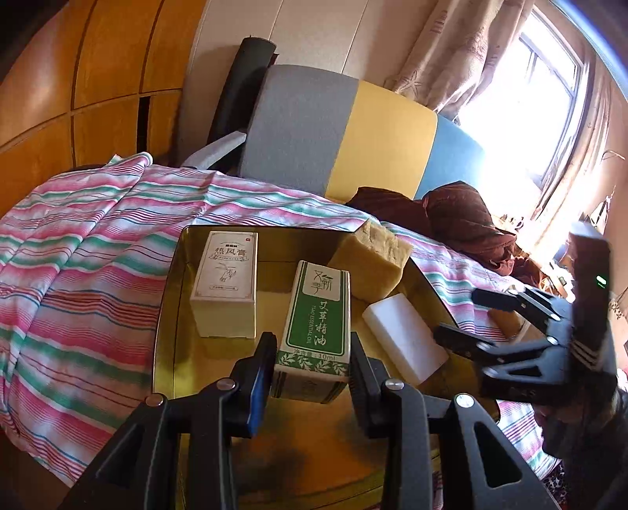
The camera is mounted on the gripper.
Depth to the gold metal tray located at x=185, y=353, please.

The camera is 18.4 cm from the gold metal tray located at x=185, y=353.

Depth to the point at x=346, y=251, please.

The camera is 24.5 cm from the point at x=346, y=251.

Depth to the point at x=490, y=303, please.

The camera is 19.2 cm from the point at x=490, y=303.

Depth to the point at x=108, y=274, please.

The camera is 20.3 cm from the point at x=108, y=274.

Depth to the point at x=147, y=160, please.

The camera is 40.8 cm from the point at x=147, y=160.

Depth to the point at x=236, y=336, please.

The camera is 20.2 cm from the point at x=236, y=336.

